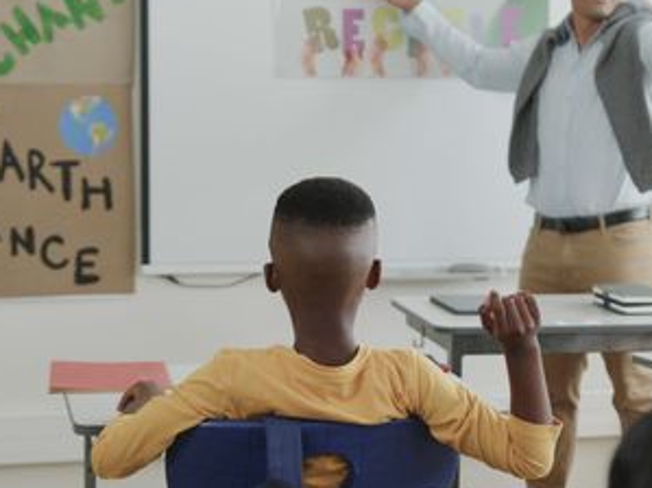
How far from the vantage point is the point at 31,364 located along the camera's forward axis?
4.49 metres

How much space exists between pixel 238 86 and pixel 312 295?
243cm

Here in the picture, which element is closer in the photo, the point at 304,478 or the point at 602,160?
the point at 304,478

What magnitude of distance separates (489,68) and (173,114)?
903 mm

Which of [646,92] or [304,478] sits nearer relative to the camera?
[304,478]

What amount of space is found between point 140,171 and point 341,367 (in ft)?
8.19

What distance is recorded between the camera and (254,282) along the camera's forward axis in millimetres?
4578

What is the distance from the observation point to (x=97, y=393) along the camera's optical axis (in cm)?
282

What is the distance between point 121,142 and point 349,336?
8.08 ft

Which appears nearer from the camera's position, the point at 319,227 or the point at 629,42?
the point at 319,227

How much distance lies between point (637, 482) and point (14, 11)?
12.0 feet

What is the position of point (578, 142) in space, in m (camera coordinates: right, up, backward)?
(0.70, 0.28, -4.32)

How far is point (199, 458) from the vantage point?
1.96 m

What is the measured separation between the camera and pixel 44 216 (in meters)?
4.46

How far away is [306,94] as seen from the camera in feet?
15.0

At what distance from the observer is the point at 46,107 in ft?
14.5

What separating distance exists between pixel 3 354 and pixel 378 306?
1.08m

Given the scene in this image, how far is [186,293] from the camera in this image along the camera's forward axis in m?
4.55

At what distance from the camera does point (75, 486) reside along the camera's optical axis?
454 cm

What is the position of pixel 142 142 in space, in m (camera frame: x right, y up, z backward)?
(-0.51, 0.28, -4.47)

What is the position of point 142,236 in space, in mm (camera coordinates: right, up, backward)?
(-515, 22, -4506)
